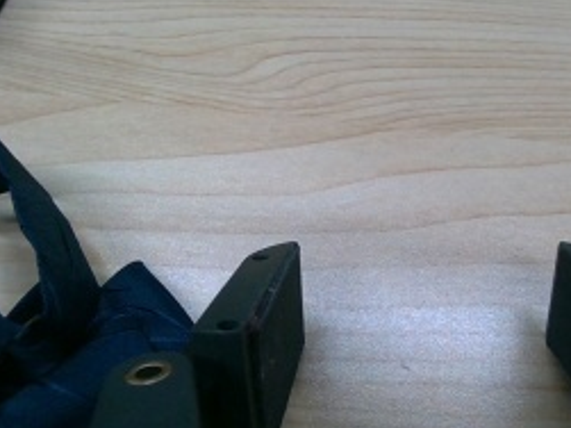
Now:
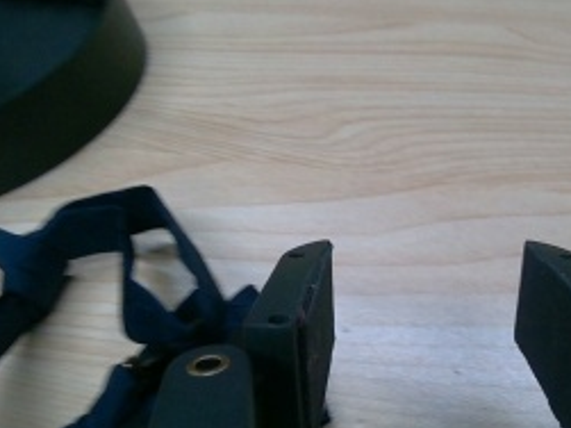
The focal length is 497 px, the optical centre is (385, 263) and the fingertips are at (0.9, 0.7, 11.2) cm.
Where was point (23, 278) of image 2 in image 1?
out of view
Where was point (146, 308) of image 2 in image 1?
out of view
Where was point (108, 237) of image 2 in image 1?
out of view
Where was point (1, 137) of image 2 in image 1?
out of view
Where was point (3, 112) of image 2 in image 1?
out of view
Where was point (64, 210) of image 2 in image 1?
out of view
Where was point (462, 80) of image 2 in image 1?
[410, 7]
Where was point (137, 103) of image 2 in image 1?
[0, 30]
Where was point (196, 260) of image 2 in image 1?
[67, 232]
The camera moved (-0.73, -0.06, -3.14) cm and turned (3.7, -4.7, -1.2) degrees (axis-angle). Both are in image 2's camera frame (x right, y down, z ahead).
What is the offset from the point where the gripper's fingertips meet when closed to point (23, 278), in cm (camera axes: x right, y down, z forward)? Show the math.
Match in image 1: out of view, so can't triangulate
Estimated depth: about 14.1 cm
Right of the camera = (x - centre x) * depth / focal length = (23 - 385) * 14.1 / 497 = -10.3 cm
Down from the camera = (y - centre y) * depth / focal length = (278 - 263) * 14.1 / 497 = 0.4 cm
From the fingertips = (right, down, depth) - fingertips = (-10.3, 0.4, 14.1) - (0.9, 0.7, 11.2) = (-11.2, -0.3, 2.9) cm
Would the fingertips close on that exact spot? no
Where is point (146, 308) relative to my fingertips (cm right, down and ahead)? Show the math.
Match in image 1: out of view, so can't triangulate
Estimated depth: about 10.3 cm
Right of the camera = (x - centre x) * depth / focal length = (146 - 385) * 10.3 / 497 = -5.0 cm
Down from the camera = (y - centre y) * depth / focal length = (308 - 263) * 10.3 / 497 = 0.9 cm
From the fingertips = (right, down, depth) - fingertips = (-5.0, 0.9, 10.3) - (0.9, 0.7, 11.2) = (-5.9, 0.2, -0.9) cm
Would the fingertips close on that exact spot? no
